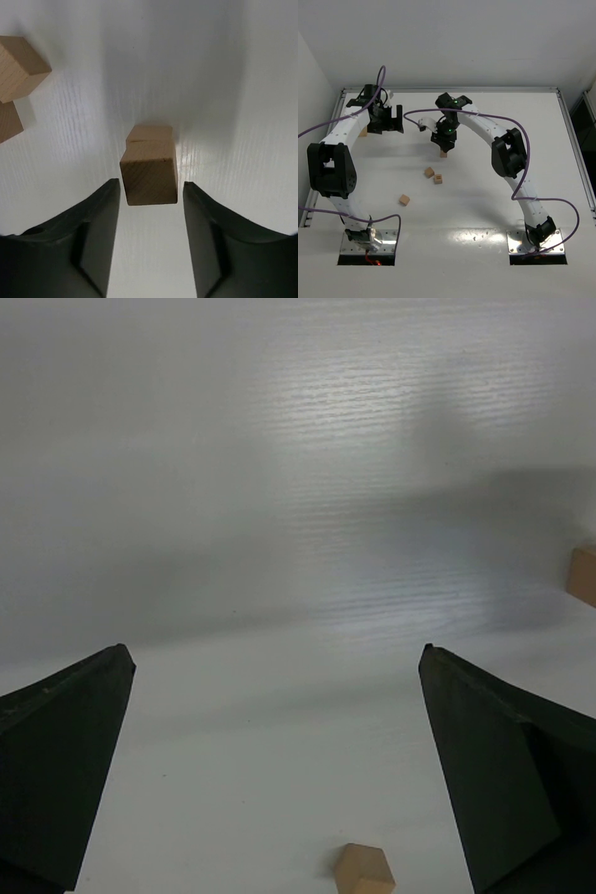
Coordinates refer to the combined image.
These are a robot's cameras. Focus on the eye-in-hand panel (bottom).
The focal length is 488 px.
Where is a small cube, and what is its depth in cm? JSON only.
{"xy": [365, 869], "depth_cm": 33.6}
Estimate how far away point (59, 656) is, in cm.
26.0
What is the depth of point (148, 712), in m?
0.28
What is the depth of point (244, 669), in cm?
28.3
